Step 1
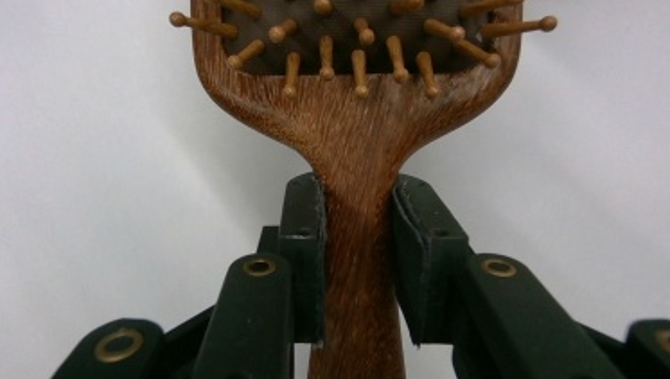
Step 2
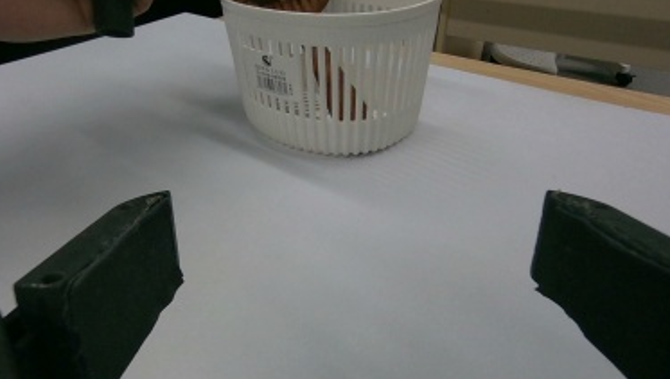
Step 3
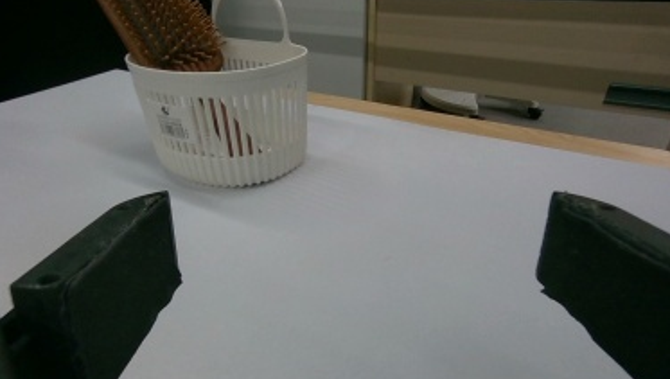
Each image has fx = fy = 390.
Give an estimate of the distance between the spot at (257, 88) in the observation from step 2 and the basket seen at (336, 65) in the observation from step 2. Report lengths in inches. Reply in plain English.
Roughly 2.5 inches.
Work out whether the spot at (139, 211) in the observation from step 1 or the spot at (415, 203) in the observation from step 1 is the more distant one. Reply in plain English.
The spot at (139, 211) in the observation from step 1 is the more distant one.
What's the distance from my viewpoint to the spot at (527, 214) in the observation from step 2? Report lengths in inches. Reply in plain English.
About 9.4 inches.
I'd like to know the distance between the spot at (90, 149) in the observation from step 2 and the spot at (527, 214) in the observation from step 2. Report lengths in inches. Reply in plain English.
Around 12.5 inches.
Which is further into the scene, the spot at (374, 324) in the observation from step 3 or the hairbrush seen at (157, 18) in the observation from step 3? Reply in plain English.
That would be the hairbrush seen at (157, 18) in the observation from step 3.
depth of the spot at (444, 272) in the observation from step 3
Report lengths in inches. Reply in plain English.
The depth is 9.8 inches.
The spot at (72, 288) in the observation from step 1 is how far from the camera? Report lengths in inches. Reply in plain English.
Its depth is about 5.7 inches.
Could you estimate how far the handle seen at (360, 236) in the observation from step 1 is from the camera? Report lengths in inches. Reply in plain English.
Estimated at 3.2 inches.
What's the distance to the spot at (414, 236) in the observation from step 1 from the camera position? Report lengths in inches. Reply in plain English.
2.9 inches.
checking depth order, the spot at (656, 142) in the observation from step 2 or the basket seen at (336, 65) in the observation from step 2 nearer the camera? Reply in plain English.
The basket seen at (336, 65) in the observation from step 2.
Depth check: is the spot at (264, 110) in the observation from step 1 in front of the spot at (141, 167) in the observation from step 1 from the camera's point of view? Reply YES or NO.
YES
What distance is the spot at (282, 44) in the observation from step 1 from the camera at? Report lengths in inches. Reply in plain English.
I'd estimate 3.1 inches.
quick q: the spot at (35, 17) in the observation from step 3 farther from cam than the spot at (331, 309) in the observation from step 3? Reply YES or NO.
YES
